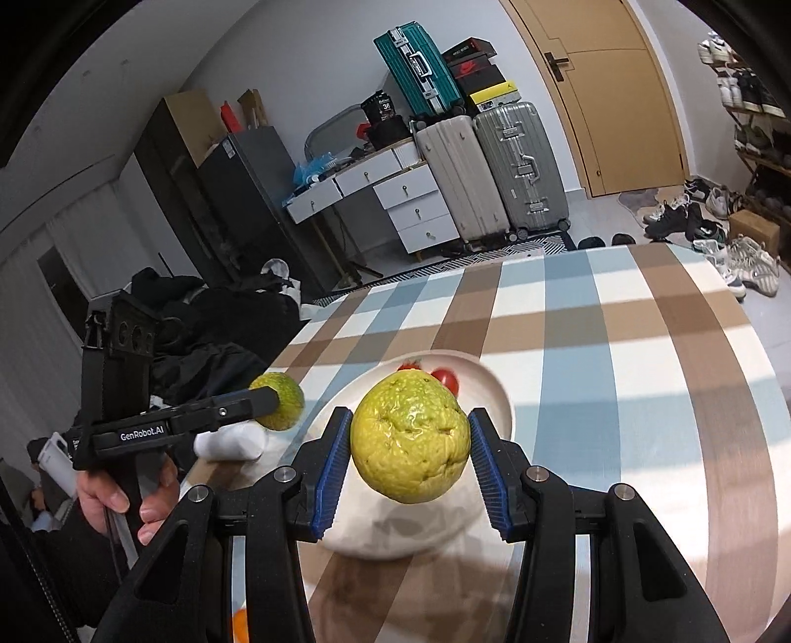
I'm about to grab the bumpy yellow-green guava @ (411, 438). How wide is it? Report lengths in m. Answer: 0.048 m
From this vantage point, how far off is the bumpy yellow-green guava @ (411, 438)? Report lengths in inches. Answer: 3.9 in
